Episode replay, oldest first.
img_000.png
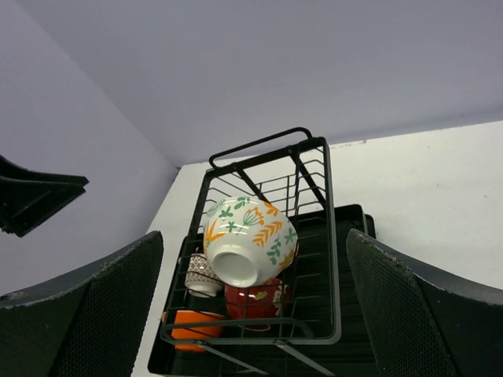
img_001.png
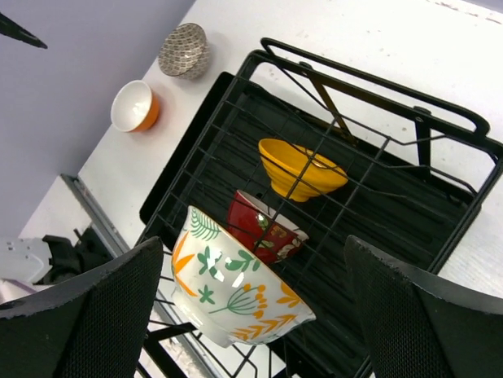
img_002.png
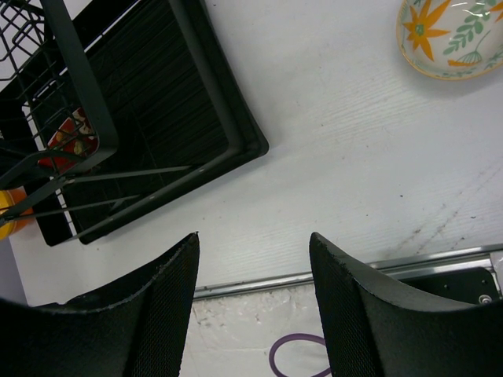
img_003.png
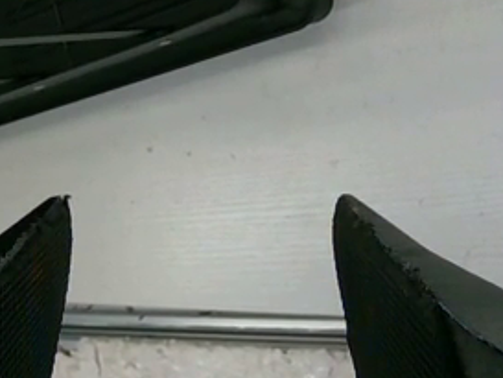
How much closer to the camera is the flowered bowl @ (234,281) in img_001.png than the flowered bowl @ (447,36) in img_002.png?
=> 16 cm.
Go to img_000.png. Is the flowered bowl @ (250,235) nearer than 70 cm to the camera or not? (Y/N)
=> Y.
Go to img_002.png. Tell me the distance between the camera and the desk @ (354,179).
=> 41 cm.
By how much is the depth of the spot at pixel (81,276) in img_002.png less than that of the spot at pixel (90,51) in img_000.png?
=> 16 cm.
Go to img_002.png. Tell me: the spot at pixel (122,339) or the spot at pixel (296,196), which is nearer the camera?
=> The spot at pixel (122,339).
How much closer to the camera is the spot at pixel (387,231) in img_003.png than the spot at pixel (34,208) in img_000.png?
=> 26 cm.
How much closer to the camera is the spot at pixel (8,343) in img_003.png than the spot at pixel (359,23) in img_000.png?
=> 48 cm.
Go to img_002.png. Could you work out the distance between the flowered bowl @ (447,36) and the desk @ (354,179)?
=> 19 cm.
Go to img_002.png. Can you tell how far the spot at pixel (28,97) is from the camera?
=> 52 cm.
